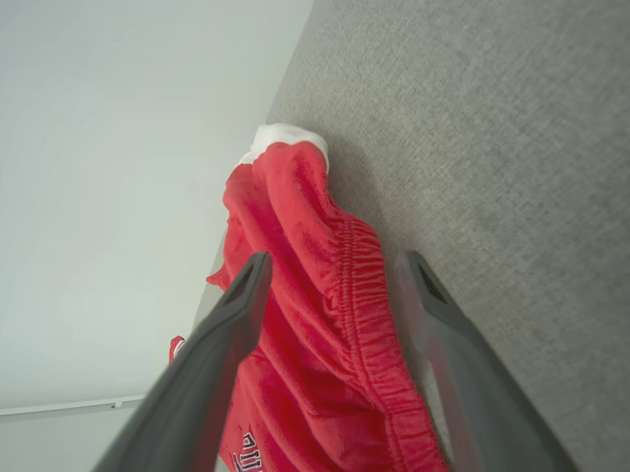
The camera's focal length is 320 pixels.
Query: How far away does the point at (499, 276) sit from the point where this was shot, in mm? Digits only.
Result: 93
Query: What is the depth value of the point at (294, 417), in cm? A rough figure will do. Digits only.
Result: 13
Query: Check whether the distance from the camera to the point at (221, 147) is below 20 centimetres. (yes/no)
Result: no
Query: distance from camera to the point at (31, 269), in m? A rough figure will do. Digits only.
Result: 0.59
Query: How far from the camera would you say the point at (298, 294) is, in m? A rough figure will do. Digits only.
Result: 0.13
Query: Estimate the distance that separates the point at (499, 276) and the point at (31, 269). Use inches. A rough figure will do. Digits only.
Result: 30
